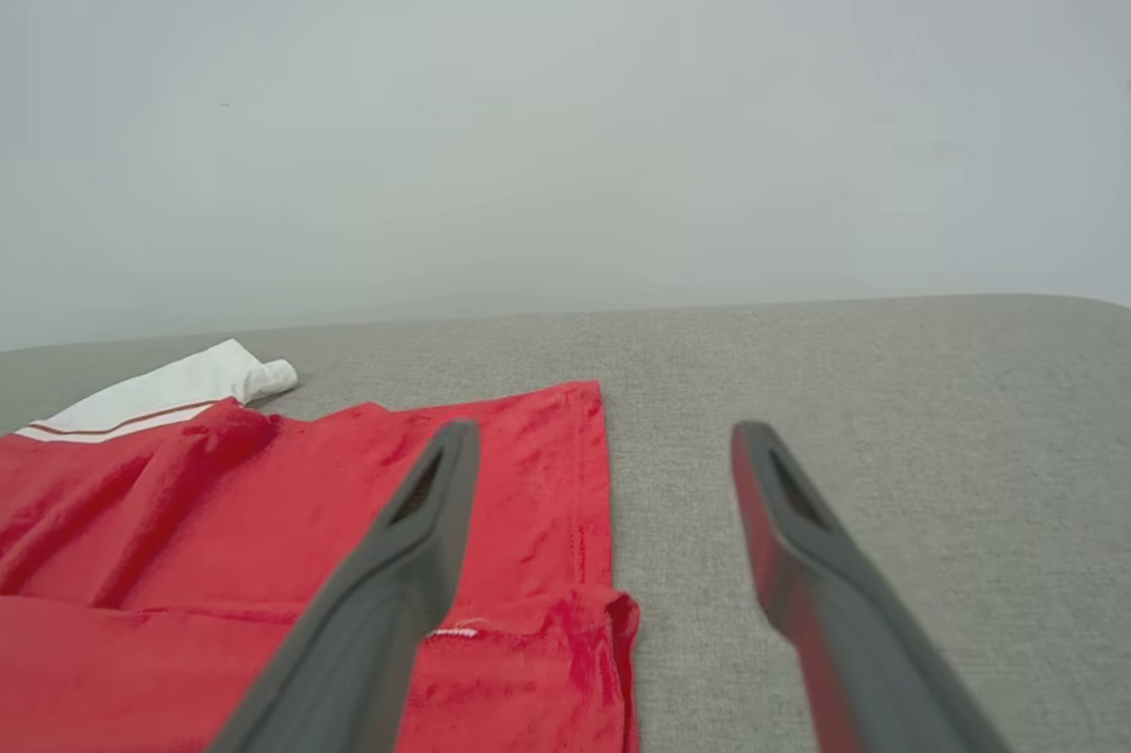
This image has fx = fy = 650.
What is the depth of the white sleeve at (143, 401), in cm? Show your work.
Actual span ~ 15.2 cm
Edge pixels: (30, 438), (263, 363)
Span in pixels = sqrt((263 - 30)**2 + (438 - 363)**2) = 245 px
Depth = focal length * actual span / span in pixels = 650 * 15.2 / 245 = 40.3 cm
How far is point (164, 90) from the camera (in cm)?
60.8
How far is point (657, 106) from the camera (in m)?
0.575
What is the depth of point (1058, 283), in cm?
62.7
